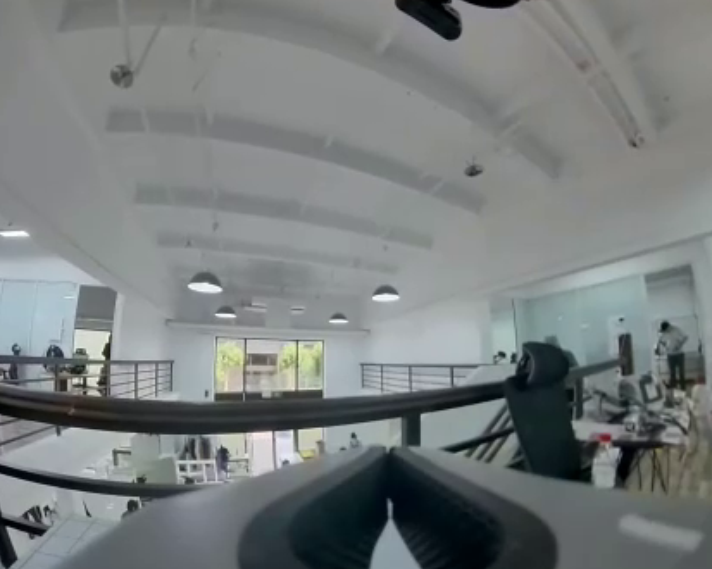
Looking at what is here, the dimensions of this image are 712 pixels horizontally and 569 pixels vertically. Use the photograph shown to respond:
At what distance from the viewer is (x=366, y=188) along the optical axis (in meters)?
3.80

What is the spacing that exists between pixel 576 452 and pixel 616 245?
2837mm

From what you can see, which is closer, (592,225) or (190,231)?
(592,225)

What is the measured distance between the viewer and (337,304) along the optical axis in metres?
6.49

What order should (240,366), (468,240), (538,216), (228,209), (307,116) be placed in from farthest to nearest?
(240,366) → (468,240) → (228,209) → (538,216) → (307,116)

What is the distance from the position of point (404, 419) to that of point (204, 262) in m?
5.43

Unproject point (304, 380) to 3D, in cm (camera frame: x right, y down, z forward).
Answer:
(-125.2, 224.0, 585.4)

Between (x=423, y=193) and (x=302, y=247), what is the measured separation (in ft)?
8.13

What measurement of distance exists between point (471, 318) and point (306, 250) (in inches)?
133.23

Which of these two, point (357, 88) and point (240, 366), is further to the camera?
point (240, 366)

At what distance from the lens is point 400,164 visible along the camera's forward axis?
11.122 feet

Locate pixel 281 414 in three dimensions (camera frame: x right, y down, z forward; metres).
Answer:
(-0.198, 0.332, 0.614)

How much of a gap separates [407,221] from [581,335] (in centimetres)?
382.9

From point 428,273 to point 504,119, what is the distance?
3203 mm

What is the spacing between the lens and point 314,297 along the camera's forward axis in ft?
21.11

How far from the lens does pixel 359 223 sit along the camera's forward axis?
4554mm

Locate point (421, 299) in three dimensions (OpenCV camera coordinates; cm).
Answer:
(133.3, 28.7, 518.6)

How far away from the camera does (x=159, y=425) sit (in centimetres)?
49.8

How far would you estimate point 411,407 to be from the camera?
2.484ft

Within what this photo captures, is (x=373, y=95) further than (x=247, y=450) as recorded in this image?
No

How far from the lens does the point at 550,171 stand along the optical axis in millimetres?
2852

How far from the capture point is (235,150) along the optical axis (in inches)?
119.39

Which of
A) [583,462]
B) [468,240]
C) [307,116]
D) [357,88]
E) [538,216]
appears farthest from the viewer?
[468,240]
